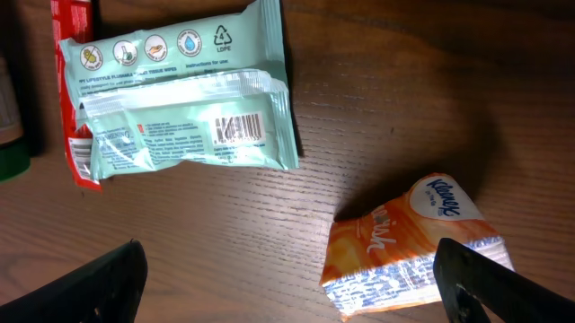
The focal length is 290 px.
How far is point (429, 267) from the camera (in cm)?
11.1
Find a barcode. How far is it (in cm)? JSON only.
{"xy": [236, 129], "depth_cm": 15.3}
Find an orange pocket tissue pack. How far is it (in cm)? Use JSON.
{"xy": [378, 279], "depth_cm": 11.9}
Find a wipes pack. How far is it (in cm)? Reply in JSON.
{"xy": [212, 117], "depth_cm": 15.3}
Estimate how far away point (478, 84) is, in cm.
13.3
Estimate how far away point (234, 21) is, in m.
0.139
